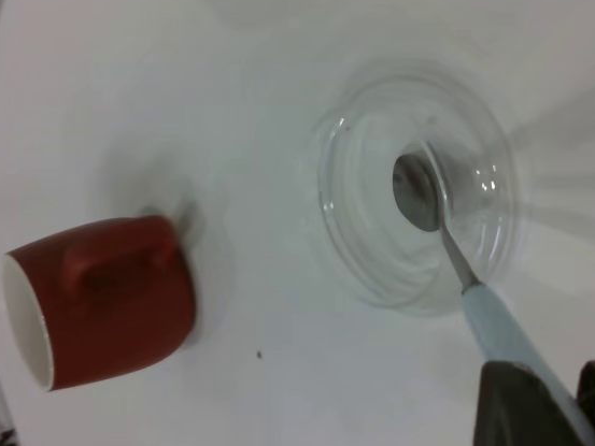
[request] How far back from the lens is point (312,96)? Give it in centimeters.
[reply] 27.1 cm.
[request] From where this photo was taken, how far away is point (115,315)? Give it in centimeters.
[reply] Estimated at 35.4 cm.
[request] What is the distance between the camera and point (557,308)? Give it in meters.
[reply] 0.206 m.
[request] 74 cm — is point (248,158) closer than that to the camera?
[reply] Yes.
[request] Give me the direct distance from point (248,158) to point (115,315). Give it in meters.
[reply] It comes to 0.117 m.
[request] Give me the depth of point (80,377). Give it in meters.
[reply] It's 0.358 m away.
